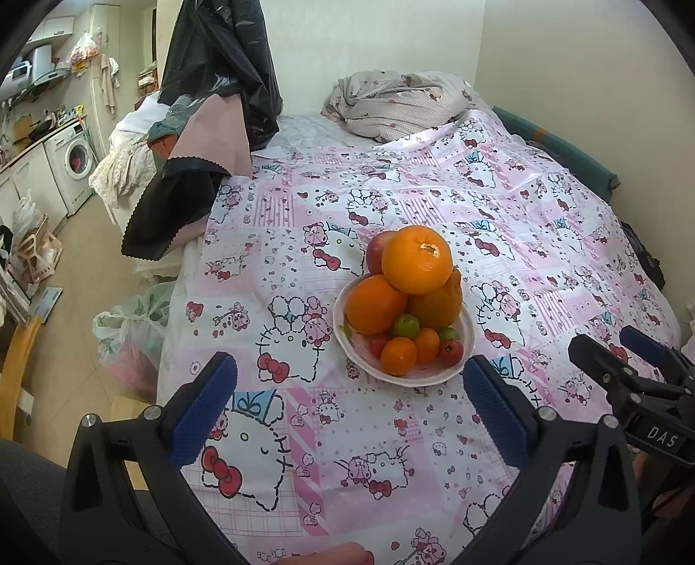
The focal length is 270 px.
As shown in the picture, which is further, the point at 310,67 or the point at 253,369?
the point at 310,67

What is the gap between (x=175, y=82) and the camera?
24.61 inches

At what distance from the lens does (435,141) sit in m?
0.82

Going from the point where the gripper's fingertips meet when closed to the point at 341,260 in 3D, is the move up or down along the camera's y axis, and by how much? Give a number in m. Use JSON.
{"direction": "up", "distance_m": 0.064}

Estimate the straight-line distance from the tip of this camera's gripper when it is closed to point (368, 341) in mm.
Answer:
213

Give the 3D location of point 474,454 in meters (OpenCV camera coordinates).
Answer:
(0.143, 0.202, 0.233)

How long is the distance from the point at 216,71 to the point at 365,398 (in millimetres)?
1038

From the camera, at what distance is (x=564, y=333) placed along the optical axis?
0.34 m

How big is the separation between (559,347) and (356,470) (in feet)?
1.21

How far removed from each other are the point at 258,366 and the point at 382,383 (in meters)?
0.15

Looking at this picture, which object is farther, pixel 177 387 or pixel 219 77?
pixel 219 77

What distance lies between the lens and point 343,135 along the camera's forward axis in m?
1.02

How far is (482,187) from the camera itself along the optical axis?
0.71 m

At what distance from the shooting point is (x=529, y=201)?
64.0 centimetres

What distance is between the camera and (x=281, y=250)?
442 mm

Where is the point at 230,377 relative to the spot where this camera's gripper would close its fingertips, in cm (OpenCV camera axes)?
(-4.9, 0.6, -3.3)

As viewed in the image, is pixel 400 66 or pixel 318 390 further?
pixel 400 66

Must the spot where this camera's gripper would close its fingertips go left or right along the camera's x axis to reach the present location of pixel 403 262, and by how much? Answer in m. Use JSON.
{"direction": "right", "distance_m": 0.057}

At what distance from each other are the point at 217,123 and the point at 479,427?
767 mm

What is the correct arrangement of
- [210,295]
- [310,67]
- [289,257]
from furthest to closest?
1. [310,67]
2. [289,257]
3. [210,295]

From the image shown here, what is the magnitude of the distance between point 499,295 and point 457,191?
1.174ft

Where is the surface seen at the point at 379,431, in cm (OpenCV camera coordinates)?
(3.3, 16.5, 25.3)

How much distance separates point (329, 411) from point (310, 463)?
63 mm

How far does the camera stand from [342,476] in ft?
0.70

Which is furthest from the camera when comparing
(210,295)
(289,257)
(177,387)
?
(289,257)

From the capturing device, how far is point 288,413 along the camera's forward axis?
0.25 metres

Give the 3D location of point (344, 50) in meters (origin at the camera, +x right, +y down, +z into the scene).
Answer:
(-0.029, -1.330, 1.143)
